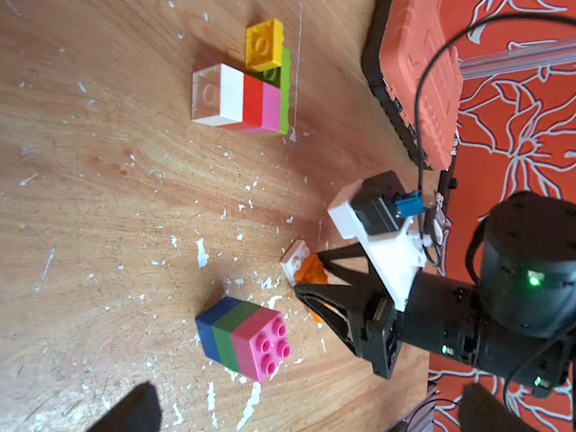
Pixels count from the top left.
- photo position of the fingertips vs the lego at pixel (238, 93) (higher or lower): lower
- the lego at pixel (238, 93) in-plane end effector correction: left by 4.7 cm, up by 5.3 cm
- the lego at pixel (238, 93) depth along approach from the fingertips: 17.3 cm
